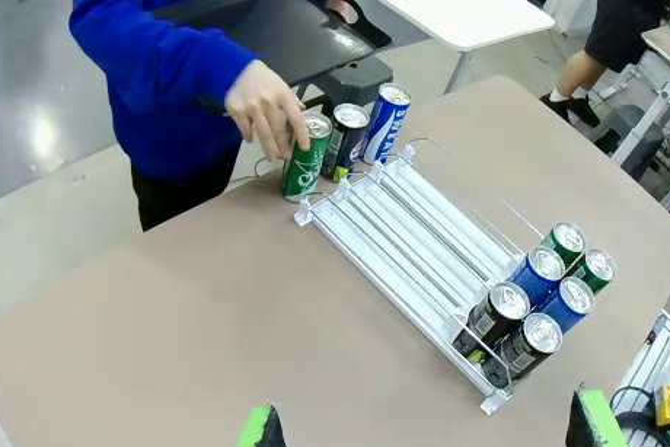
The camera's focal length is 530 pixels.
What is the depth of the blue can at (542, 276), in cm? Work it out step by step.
Physical size ≈ 5.0 cm
Opposite edges: (522, 262), (555, 286)
Size in pixels = √((555 − 522)² + (286 − 262)²) = 41 px
Depth = focal length × physical size ÷ size in pixels = 530 × 5.0 ÷ 41 = 64.6 cm
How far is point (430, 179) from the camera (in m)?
0.87
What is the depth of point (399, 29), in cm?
295.4
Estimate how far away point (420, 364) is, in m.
0.67
